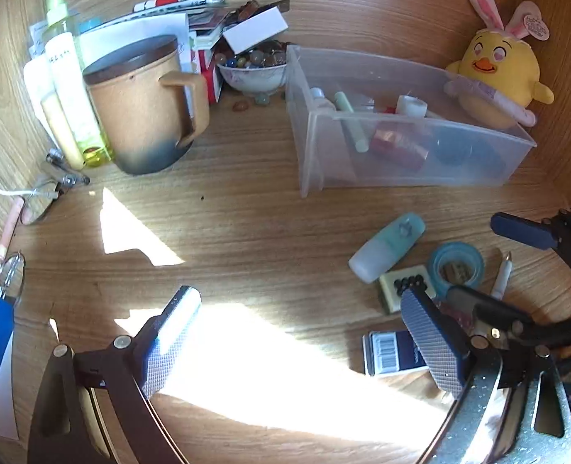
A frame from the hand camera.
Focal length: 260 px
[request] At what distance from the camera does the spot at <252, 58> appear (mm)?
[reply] 243
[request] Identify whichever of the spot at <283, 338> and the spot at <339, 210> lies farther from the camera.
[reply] spot at <339, 210>
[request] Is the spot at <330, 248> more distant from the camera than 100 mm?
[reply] yep
